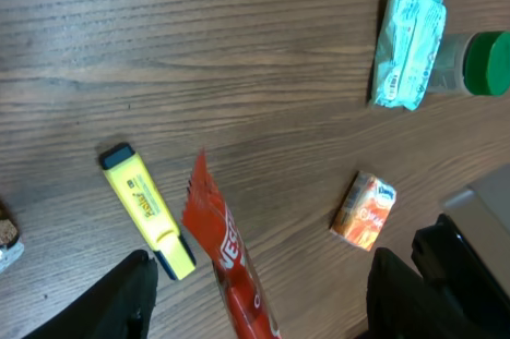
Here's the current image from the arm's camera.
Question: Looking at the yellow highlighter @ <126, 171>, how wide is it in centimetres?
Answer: 2.4 cm

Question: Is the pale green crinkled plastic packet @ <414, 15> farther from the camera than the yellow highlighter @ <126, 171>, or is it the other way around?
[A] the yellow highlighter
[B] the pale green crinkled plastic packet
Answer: [B]

